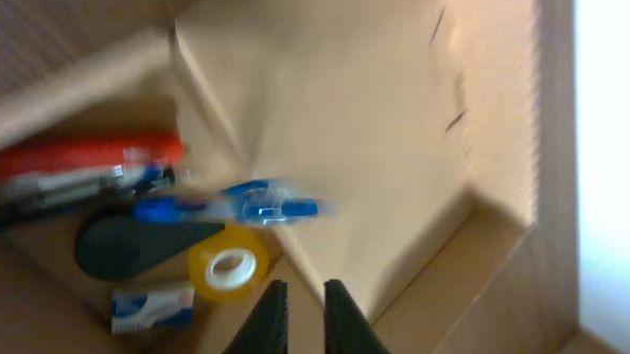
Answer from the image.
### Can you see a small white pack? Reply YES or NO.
YES

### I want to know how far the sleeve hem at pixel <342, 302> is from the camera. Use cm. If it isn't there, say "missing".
missing

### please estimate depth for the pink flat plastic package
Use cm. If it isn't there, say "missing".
missing

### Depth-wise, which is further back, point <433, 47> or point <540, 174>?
point <540, 174>

